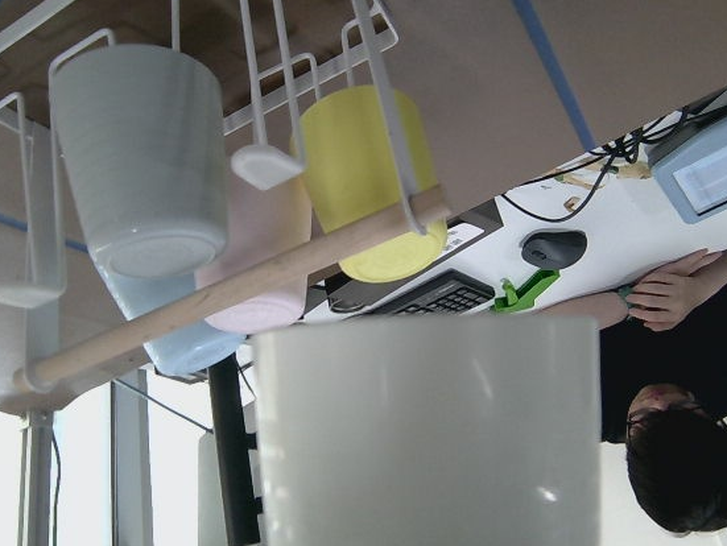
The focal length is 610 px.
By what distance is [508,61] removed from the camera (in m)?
0.424

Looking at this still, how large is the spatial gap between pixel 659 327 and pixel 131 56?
1083 millimetres

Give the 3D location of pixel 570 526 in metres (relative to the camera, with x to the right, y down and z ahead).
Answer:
(0.033, 0.041, 0.097)

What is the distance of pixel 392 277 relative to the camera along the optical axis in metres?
0.322

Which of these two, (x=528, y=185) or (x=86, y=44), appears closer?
(x=86, y=44)

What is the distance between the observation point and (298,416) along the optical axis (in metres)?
0.098

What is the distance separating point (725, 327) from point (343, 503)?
1297mm

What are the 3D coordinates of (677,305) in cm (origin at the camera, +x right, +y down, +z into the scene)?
(55.5, 5.7, 106.9)

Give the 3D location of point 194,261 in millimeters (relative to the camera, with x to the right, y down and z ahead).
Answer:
(-76, -5, 277)

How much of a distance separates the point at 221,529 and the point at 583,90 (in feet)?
2.554

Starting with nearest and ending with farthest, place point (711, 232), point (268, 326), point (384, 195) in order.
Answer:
point (384, 195) < point (268, 326) < point (711, 232)

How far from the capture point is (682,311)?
1079 millimetres

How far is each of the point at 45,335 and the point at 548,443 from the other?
311mm

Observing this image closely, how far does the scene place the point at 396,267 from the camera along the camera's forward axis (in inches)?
12.32

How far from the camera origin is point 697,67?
0.467 metres

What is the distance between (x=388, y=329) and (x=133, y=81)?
0.687 feet

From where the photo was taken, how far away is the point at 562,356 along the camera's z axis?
3.88 inches

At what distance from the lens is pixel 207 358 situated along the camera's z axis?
1.239ft

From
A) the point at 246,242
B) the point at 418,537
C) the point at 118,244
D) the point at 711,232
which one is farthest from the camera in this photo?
the point at 711,232

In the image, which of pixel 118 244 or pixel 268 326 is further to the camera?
pixel 268 326

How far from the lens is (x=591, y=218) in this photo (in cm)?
87.9

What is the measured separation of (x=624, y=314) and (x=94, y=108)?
3.497 ft

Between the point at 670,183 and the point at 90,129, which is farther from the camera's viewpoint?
the point at 670,183
